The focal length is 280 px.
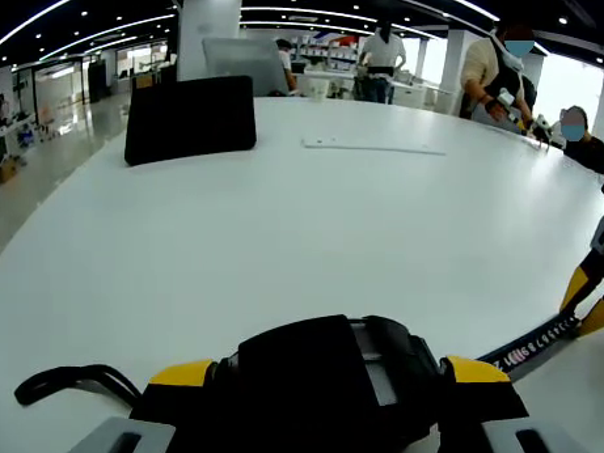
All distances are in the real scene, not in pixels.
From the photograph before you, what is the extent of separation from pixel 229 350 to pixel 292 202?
7.50 inches

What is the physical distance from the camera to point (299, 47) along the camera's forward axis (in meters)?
5.121

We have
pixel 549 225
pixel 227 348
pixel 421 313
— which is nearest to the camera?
pixel 227 348

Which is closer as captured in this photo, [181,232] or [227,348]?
[227,348]

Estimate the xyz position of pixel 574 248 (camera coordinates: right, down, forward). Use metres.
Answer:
(0.407, 0.029, 0.266)

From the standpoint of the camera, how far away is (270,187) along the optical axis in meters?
0.342

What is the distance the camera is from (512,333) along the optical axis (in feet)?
0.536

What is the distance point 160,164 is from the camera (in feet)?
1.326

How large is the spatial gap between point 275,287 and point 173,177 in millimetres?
255

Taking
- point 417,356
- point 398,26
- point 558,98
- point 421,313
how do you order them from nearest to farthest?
1. point 417,356
2. point 421,313
3. point 558,98
4. point 398,26

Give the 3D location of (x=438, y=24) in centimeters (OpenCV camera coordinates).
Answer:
(283.8, -461.6, 442.9)

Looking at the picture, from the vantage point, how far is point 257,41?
1066 mm

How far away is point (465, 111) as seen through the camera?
3.970 feet

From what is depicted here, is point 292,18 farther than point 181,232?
Yes

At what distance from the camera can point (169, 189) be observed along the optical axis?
333mm

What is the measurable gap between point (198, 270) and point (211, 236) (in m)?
0.047

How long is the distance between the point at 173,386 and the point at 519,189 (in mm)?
604

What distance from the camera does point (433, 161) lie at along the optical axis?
48.0cm

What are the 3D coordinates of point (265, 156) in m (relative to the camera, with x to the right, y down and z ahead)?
(-0.060, -0.112, 0.434)

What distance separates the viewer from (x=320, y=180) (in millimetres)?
369

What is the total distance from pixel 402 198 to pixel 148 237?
30.3cm

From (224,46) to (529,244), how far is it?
3.913 ft

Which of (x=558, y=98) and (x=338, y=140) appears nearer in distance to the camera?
(x=338, y=140)
